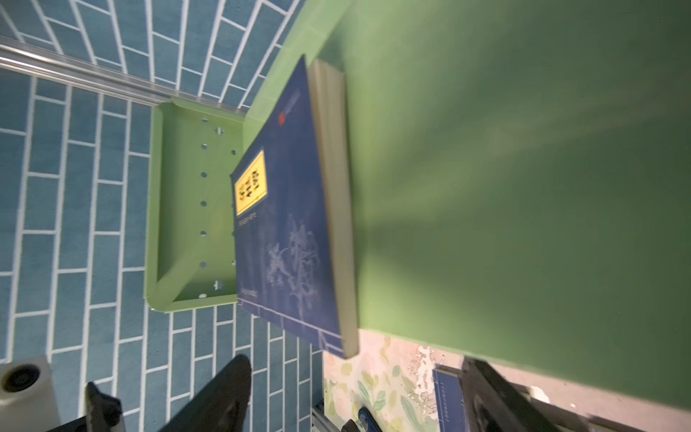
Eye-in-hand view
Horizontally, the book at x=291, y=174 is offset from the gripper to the left.
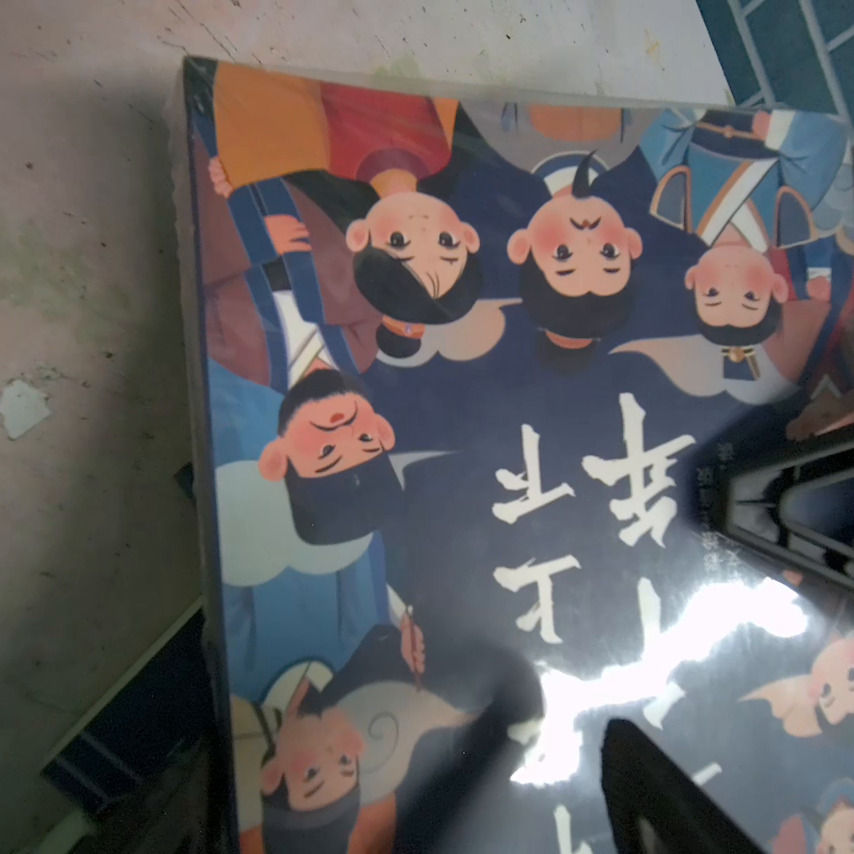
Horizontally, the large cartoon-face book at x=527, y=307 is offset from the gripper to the right.
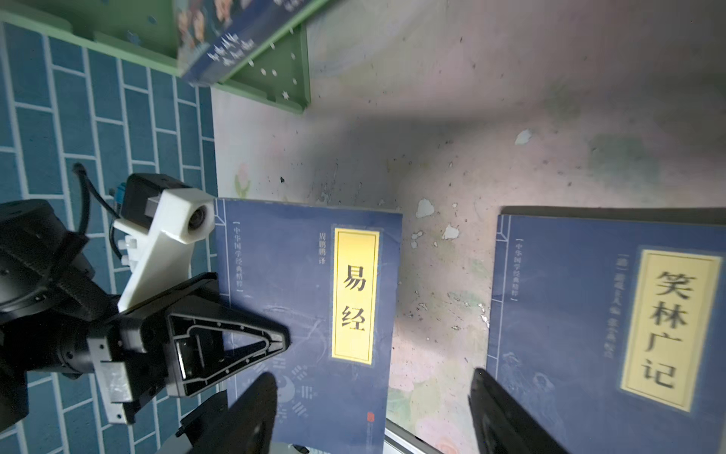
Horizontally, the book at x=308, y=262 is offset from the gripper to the left.
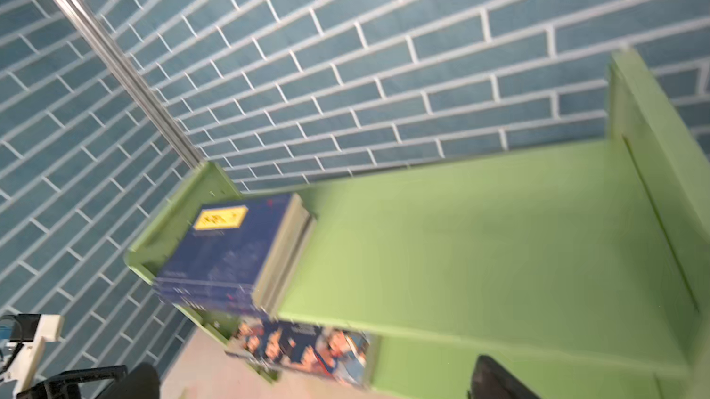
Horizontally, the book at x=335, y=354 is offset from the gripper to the right.
